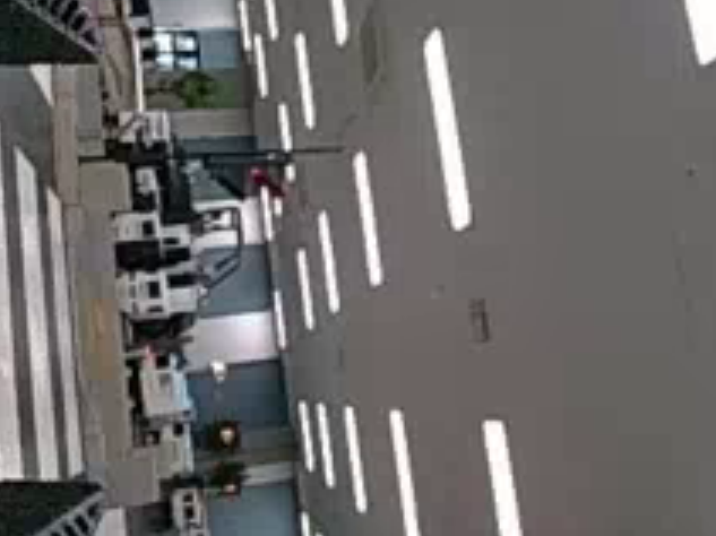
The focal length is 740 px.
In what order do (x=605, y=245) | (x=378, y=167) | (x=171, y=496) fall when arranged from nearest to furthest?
(x=605, y=245) < (x=378, y=167) < (x=171, y=496)

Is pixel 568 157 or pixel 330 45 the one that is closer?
pixel 568 157

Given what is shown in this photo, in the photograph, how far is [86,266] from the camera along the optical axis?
22.353 ft

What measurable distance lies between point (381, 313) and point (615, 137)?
426.5cm

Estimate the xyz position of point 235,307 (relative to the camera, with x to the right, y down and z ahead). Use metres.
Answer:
(-2.231, 0.716, 13.590)

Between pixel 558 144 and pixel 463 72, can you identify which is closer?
pixel 558 144

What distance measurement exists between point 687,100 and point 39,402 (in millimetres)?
4183

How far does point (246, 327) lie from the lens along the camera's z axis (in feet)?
44.657

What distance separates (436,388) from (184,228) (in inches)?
226.63

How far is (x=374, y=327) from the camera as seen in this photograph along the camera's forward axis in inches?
281.28

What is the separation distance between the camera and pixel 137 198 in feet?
29.979

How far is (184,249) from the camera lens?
392.09 inches

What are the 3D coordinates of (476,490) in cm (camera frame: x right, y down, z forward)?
(77.6, 145.1, 478.6)

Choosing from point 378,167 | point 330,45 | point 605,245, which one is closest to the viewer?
point 605,245

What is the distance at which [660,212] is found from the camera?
2572mm

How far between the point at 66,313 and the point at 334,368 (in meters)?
4.196

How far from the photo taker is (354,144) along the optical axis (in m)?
7.150

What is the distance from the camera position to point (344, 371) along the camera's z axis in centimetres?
883.1

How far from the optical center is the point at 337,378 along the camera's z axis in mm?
9384

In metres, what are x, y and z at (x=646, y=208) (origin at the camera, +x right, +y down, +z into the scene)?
(1.053, -0.217, 2.663)

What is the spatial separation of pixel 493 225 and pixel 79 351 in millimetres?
4076

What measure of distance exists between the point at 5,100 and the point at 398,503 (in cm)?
471.6

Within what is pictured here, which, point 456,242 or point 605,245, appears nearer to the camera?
point 605,245
